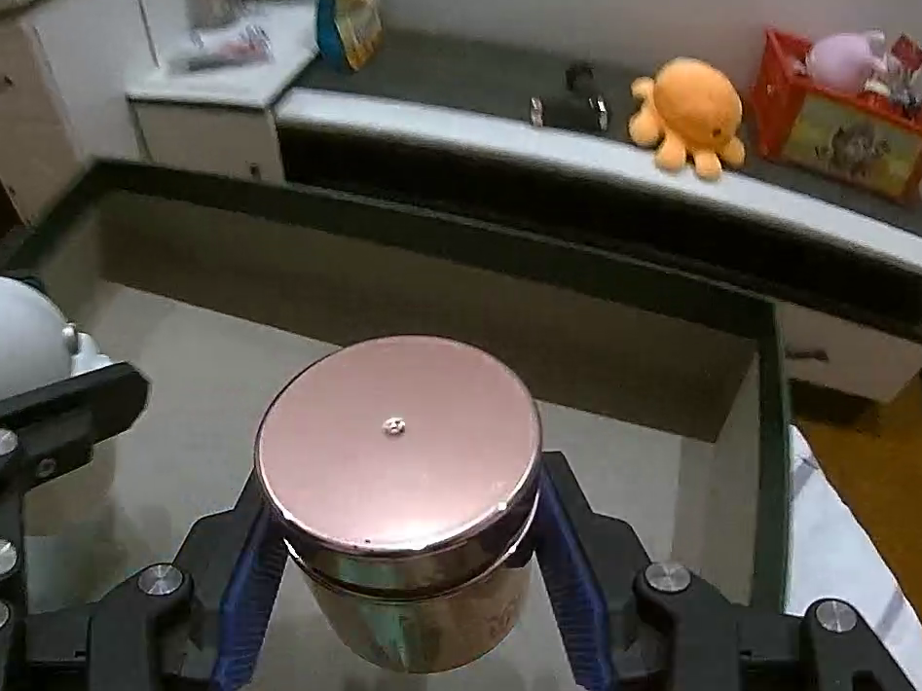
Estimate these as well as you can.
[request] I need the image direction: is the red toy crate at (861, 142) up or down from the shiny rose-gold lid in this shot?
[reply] up
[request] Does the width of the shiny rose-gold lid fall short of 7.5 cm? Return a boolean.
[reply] True
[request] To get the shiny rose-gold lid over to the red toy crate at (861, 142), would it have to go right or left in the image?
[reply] right
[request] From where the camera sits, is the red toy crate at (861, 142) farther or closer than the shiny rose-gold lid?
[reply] farther
